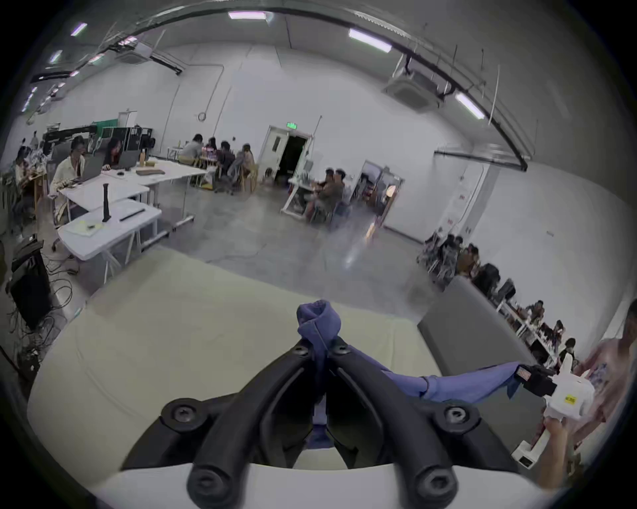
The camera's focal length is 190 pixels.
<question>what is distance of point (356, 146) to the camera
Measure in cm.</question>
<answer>Somewhere near 574.5cm.</answer>
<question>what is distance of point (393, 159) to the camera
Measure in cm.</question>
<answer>Somewhere near 595.1cm.</answer>
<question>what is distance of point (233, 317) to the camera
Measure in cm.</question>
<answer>Somewhere near 80.2cm.</answer>
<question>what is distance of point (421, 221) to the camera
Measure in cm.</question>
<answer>Somewhere near 699.9cm.</answer>
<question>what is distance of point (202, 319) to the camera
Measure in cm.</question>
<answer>Somewhere near 71.2cm.</answer>
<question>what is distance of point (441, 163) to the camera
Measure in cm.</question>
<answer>Somewhere near 592.3cm.</answer>
